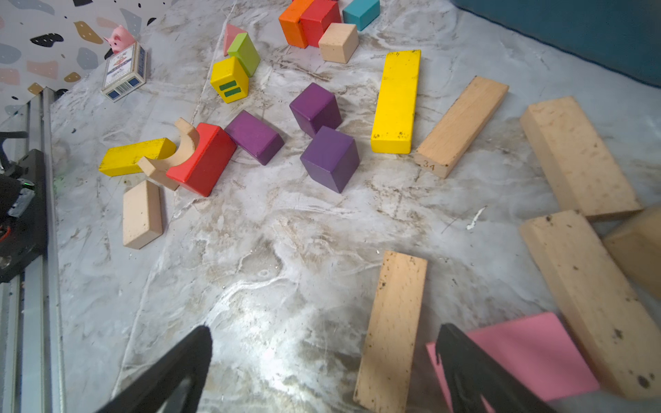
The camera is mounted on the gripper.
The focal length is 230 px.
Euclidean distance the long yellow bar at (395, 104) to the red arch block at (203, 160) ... 16.9 centimeters.
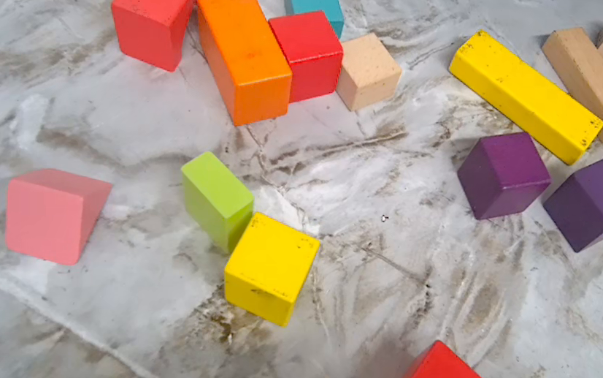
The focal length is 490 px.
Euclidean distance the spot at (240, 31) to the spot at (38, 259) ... 13.1 centimeters.
